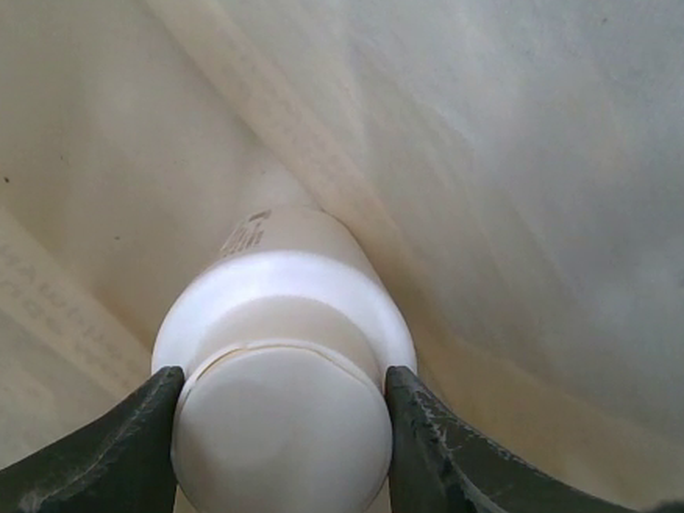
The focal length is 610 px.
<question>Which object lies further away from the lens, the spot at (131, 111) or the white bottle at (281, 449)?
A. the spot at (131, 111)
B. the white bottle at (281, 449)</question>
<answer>A</answer>
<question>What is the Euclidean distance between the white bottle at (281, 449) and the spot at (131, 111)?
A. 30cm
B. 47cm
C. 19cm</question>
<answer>C</answer>
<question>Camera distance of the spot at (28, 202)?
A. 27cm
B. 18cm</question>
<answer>A</answer>
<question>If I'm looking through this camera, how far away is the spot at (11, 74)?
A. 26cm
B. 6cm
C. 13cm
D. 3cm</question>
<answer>A</answer>
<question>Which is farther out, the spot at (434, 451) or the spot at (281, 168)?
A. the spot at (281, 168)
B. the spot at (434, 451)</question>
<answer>A</answer>
